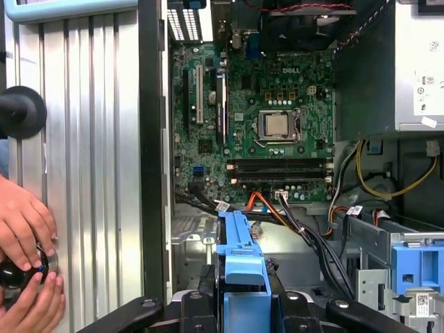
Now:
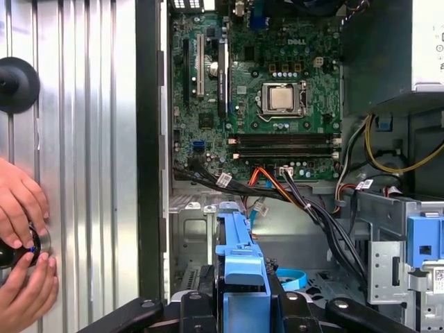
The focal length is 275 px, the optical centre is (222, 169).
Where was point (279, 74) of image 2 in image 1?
[275, 102]
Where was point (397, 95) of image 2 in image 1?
[383, 131]
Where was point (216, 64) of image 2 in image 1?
[214, 93]
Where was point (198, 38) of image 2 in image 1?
[197, 68]
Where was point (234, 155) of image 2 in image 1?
[232, 180]
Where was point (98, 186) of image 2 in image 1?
[102, 208]
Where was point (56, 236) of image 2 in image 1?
[63, 256]
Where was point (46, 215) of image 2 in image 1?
[53, 236]
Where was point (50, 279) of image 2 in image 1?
[57, 297]
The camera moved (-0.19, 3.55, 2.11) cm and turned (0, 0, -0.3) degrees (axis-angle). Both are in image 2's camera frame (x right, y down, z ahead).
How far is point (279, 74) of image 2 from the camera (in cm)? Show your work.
Same point in image 1: (275, 102)
Lens distortion: small
Corrected for the turn = (275, 102) rotated by (0, 0, 0.3) degrees = (275, 102)
Disparity in y = 102 − 74 = 28 px
Pixels from centre = 102 − 169 = -67 px
Depth = (focal length × move down − pixels from centre × move ahead) / disparity = (275 × 3.55 − (-67) × 2.11) / 28 = (976.25 − (-141.37)) / 28 = 1117.62 / 28 = 39.9 cm
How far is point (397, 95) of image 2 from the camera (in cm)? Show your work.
Same point in image 1: (383, 131)
Lens distortion: small
Corrected for the turn = (383, 131) rotated by (0, 0, 0.3) degrees = (383, 132)
Disparity in y = 132 − 95 = 37 px
Pixels from centre = 132 − 169 = -37 px
Depth = (focal length × move down − pixels from centre × move ahead) / disparity = (275 × 3.55 − (-37) × 2.11) / 37 = (976.25 − (-78.07)) / 37 = 1054.32 / 37 = 28.5 cm
